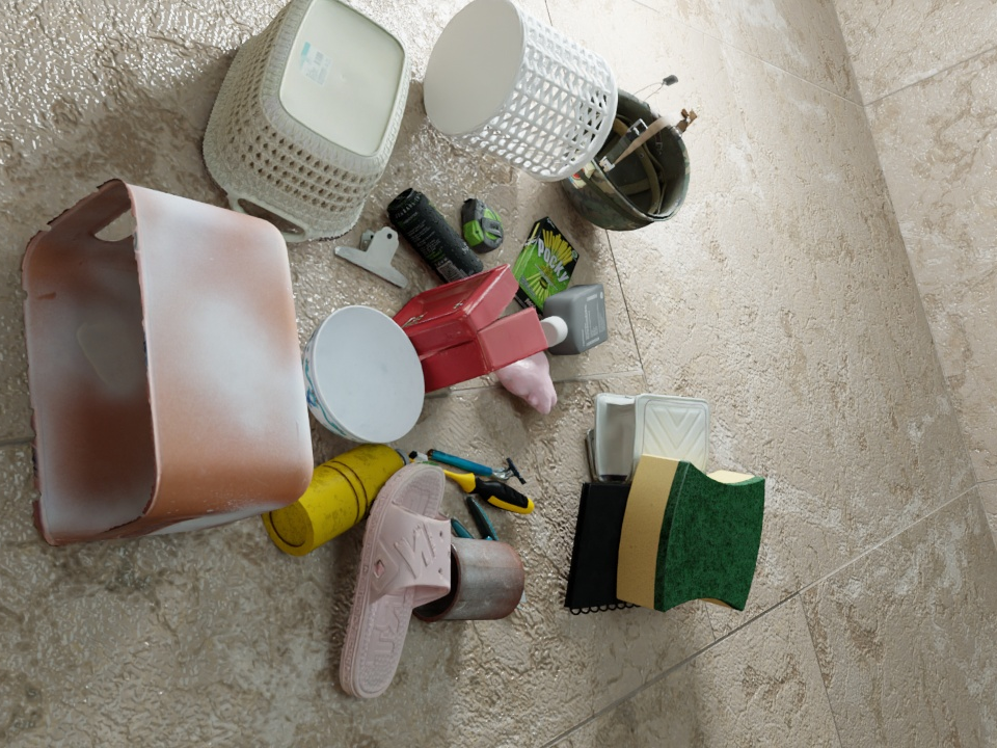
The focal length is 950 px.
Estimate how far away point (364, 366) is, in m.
0.951
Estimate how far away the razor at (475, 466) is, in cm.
114.1
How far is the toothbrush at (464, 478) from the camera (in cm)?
112.4
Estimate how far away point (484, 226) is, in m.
1.244
